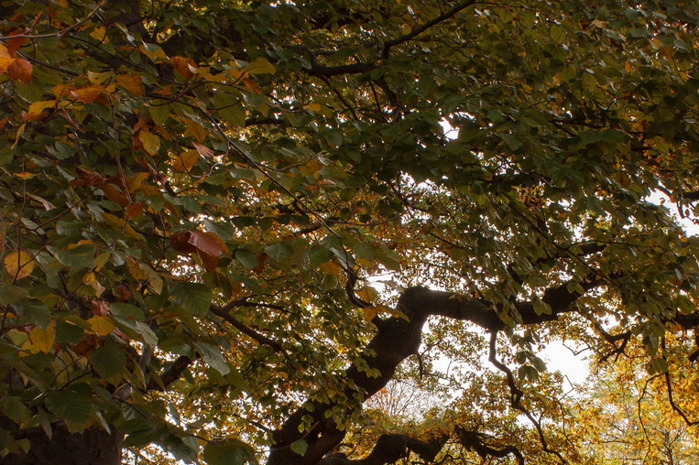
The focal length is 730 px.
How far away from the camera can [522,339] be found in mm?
3804

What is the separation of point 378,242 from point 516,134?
146cm

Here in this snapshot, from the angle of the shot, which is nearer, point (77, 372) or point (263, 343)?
point (77, 372)

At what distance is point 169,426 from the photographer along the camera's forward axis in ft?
6.11

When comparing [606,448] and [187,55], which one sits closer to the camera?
[187,55]

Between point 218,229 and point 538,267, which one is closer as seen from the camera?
point 218,229

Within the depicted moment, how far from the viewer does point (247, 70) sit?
8.02 feet

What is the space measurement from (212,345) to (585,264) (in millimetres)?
3100

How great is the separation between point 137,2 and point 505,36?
9.31 feet

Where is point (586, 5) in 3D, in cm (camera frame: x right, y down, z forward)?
(145, -136, 461)

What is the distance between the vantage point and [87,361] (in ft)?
6.90

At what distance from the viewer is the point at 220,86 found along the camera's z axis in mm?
2382

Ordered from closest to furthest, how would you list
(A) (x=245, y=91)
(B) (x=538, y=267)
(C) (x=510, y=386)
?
(A) (x=245, y=91) < (B) (x=538, y=267) < (C) (x=510, y=386)

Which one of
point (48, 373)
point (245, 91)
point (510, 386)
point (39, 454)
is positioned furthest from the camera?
point (510, 386)

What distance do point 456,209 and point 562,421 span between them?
23.2 ft

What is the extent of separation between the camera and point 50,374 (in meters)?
1.94

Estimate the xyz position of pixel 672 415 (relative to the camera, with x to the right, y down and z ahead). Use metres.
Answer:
(5.60, 3.16, 12.13)

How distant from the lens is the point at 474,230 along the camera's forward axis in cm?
409

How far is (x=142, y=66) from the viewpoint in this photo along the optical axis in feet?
9.12

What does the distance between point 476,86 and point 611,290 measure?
1715mm

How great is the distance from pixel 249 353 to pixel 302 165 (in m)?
5.09

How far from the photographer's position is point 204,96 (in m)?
2.56

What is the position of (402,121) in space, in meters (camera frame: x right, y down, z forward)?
(0.27, -0.54, 3.75)
